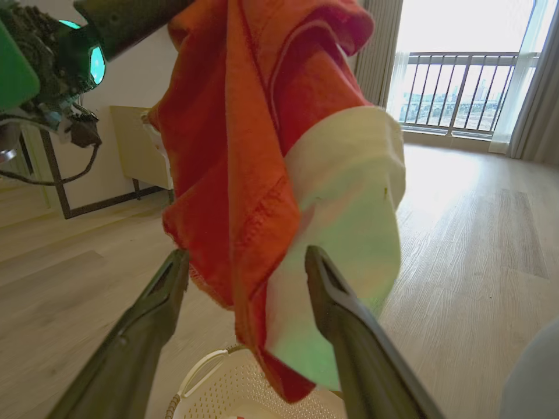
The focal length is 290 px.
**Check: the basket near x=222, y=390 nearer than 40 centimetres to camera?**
no

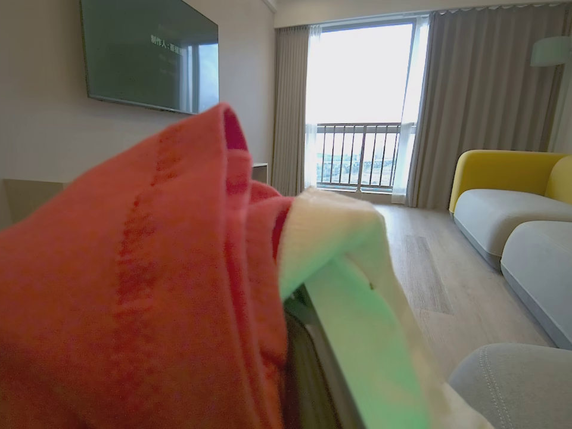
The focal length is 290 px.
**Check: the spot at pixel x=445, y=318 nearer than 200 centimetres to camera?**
yes

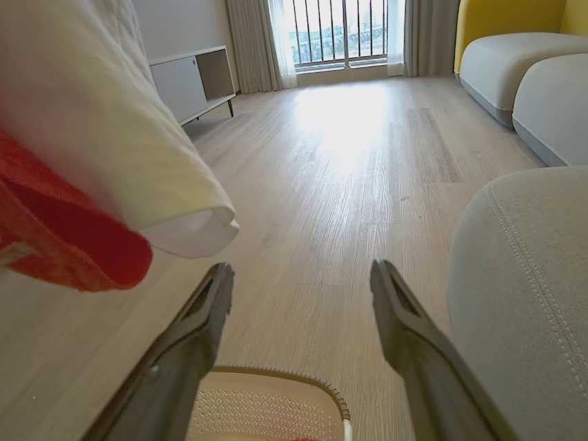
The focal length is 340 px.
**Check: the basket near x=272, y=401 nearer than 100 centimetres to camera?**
yes

